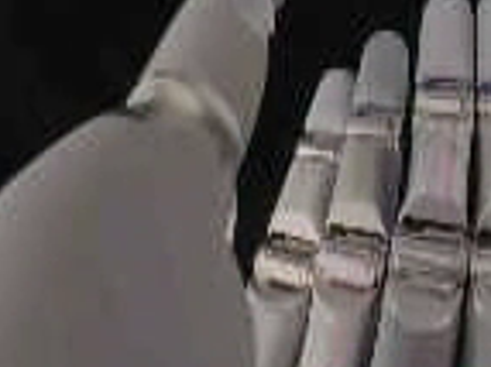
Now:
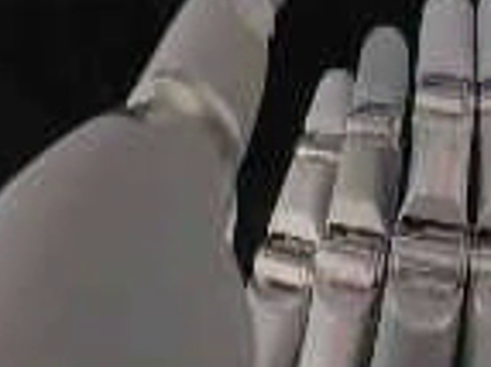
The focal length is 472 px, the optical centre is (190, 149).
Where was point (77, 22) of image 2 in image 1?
[95, 2]
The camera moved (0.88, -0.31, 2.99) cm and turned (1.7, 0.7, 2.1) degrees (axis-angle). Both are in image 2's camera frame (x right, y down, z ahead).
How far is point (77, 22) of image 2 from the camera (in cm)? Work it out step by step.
Match in image 1: (95, 2)
Lens distortion: too large to triangulate
Depth ~ 71.6 cm
